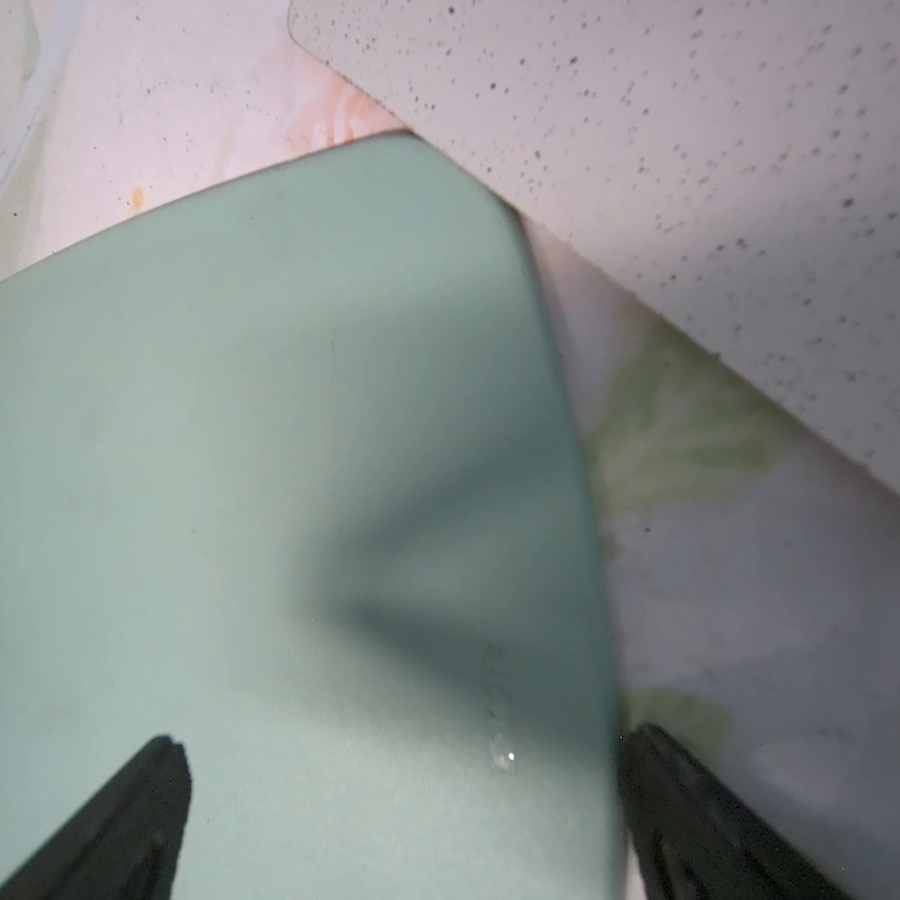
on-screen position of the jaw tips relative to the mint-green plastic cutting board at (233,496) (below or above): below
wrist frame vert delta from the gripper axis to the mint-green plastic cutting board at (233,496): up 16 millimeters
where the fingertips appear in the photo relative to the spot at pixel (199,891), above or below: above
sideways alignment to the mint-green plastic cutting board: left 46 millimeters
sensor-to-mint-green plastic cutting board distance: 138 millimeters
